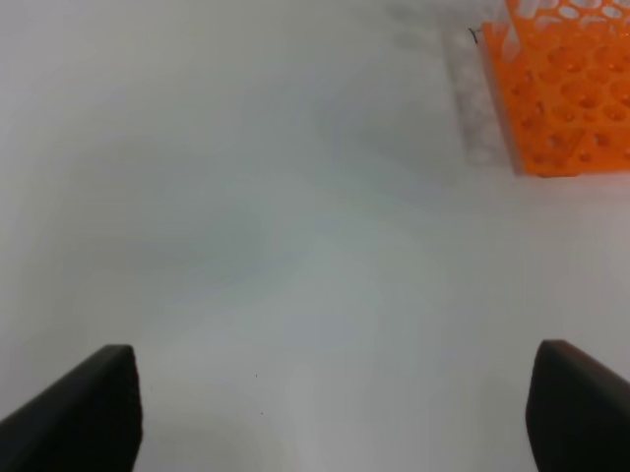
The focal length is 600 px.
The camera is separated from the spot at (21,140) by 44.1 cm.
The distance of the spot at (21,140) from the spot at (472,247) is about 33.4 cm.
Of the spot at (418,432) and the spot at (472,247), the one in front from the camera's view is the spot at (418,432).
Looking at the spot at (309,418) and the spot at (440,67), the one further back is the spot at (440,67).
The camera is separated from the spot at (611,346) by 37.5 cm.
The camera sees the spot at (547,429) at a depth of 10.9 cm.
A string stretched from the spot at (611,346) to the spot at (440,67) would measure 26.6 cm.
